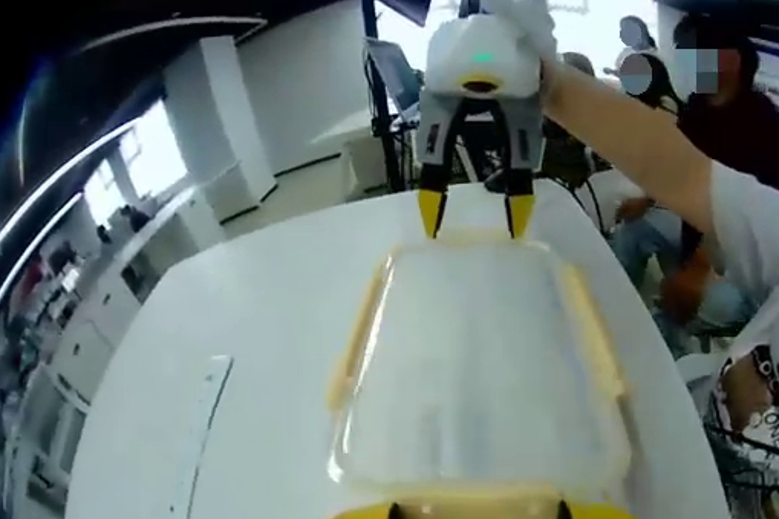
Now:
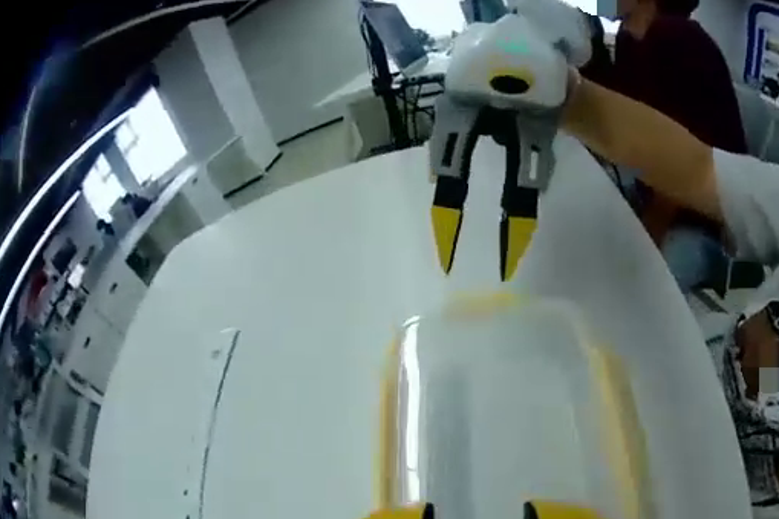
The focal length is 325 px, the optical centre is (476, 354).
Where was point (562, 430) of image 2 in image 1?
out of view
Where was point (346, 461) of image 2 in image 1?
out of view
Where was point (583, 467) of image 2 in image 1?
out of view
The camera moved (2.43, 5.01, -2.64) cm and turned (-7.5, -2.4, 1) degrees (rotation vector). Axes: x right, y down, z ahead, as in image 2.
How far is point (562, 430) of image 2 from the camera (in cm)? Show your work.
In image 1: out of view, so can't triangulate
Estimated depth ≈ 24.9 cm
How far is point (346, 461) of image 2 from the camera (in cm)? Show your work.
In image 1: out of view, so can't triangulate
Estimated depth ≈ 25.9 cm
